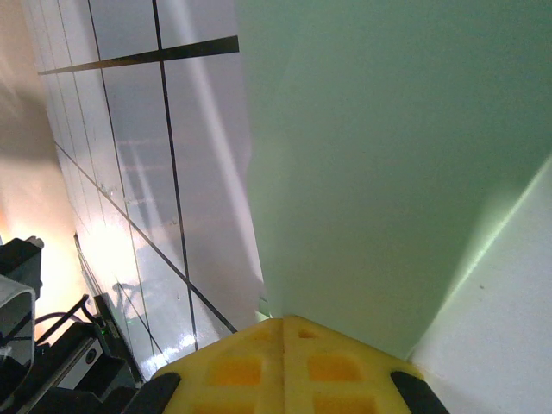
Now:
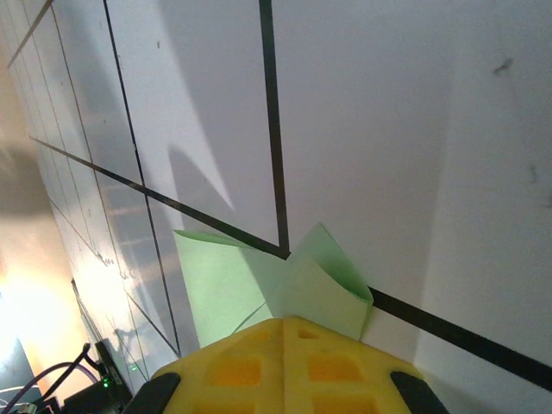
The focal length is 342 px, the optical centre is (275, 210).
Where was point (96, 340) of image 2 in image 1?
[94, 293]
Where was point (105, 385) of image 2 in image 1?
[102, 336]
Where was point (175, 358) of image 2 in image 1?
[184, 293]
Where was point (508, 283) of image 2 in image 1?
out of view
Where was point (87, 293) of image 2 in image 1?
[89, 244]
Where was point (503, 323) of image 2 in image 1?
out of view
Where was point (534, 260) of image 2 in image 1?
out of view
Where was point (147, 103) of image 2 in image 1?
out of view
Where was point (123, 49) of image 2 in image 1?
out of view
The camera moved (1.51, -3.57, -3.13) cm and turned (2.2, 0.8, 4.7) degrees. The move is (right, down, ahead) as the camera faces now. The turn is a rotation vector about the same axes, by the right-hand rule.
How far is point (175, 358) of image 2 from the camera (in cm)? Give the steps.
Match in image 1: (184, 293)
Lens distortion: small
Without the rotation = (184, 293) rotated by (-2.2, -0.8, -4.7) degrees = (186, 315)
Parallax in y = 315 - 358 = -43 px
Pixels from centre = 315 - 210 = 105 px
Depth = (focal length * move down - pixels from centre * move ahead) / parallax = (342 * (-3.57) - 105 * (-3.13)) / (-43) = (-1220.94 - (-328.65)) / (-43) = -892.29 / (-43) = 20.8 cm
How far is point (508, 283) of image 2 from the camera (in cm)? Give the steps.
Match in image 1: out of view, so can't triangulate
Depth: about 4.7 cm
